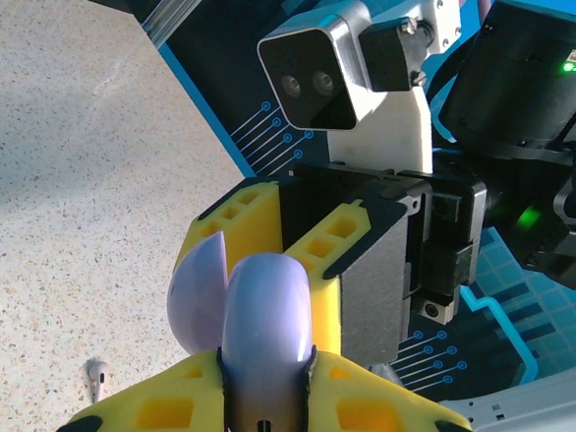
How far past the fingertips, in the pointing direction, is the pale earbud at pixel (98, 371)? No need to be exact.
15 cm
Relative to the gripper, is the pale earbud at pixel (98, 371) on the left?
yep
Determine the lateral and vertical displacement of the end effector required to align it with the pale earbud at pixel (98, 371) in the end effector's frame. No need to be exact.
left: 14 cm and down: 16 cm
